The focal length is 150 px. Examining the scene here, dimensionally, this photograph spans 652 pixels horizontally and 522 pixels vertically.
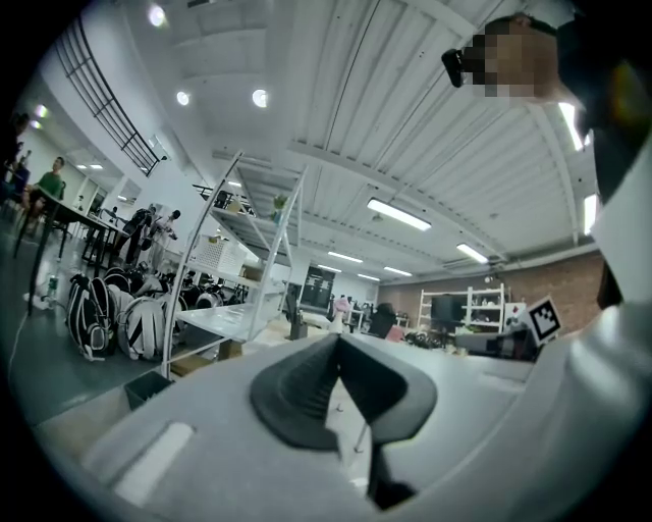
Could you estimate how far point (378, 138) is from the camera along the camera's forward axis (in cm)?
155.2

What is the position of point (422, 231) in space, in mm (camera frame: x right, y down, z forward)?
(2075, -635, 3315)

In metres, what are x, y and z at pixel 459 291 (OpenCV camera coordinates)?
(3.943, 1.014, 3.989)

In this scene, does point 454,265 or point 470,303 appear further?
point 454,265

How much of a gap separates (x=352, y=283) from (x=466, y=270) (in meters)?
3.882

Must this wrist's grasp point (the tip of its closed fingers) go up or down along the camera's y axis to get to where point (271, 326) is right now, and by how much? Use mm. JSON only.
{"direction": "down", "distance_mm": 427}

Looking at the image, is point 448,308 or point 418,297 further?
point 418,297

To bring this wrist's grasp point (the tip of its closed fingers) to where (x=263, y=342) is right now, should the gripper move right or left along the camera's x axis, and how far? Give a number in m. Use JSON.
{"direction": "left", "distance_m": 0.360}

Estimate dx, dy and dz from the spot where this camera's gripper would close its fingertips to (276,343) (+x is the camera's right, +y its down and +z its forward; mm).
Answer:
(-307, 385, 603)

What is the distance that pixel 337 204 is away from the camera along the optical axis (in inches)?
123.56

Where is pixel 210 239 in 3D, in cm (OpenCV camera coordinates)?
(-87.7, -14.0, 91.4)

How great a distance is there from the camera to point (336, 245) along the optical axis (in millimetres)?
5257

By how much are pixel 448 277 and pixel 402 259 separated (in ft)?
5.677

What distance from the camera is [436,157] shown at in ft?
5.026

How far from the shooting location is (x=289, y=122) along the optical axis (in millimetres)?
1571

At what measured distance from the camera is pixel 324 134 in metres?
1.654

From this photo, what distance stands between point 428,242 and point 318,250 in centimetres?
346.8

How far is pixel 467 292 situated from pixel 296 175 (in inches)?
204.46

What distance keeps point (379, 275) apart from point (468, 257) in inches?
118.32

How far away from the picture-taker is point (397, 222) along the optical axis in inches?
128.04

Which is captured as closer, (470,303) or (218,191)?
(218,191)

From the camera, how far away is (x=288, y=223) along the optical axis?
2.003 m

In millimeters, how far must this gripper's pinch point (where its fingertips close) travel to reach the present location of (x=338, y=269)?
5320

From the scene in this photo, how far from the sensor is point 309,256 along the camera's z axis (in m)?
5.616

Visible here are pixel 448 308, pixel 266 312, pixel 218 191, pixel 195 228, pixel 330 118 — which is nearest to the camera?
pixel 195 228

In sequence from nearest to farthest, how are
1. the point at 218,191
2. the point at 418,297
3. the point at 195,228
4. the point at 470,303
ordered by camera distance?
the point at 195,228 → the point at 218,191 → the point at 470,303 → the point at 418,297

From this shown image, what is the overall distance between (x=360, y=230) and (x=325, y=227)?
0.922 m
